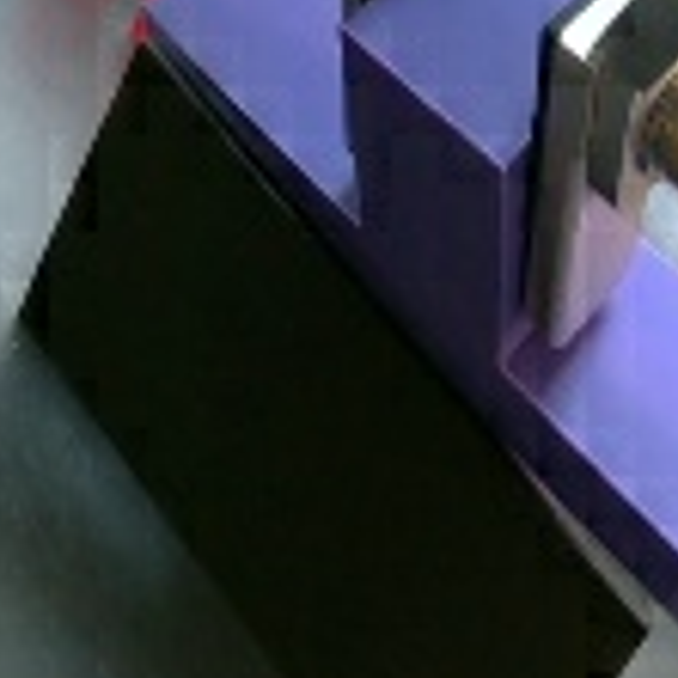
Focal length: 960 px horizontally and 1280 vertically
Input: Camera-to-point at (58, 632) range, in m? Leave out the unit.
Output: 0.141
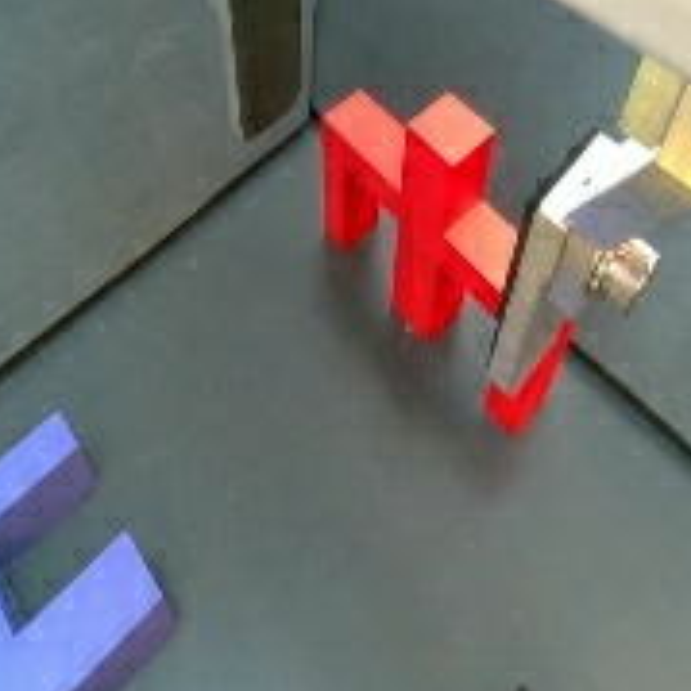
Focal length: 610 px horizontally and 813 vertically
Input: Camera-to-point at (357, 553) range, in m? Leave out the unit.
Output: 0.295
